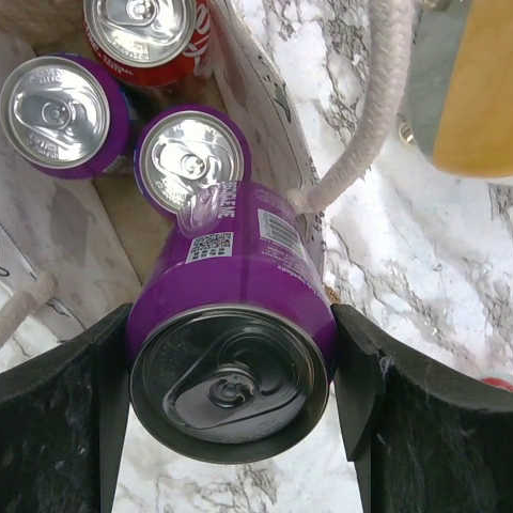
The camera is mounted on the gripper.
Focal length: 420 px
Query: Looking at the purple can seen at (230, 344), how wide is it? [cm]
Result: 5.9 cm
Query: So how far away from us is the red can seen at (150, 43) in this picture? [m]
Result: 0.206 m
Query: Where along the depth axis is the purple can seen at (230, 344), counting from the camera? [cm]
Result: 11.1 cm
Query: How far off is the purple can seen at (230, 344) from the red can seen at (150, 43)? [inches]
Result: 6.6 in
